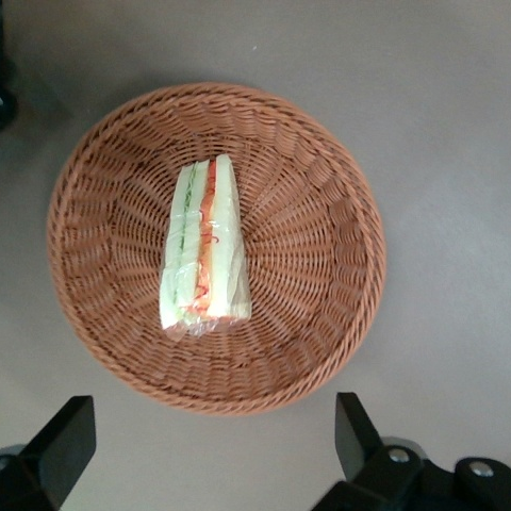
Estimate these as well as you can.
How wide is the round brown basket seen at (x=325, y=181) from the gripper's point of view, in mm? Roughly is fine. 289
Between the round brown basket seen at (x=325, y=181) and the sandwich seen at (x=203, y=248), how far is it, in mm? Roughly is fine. 119
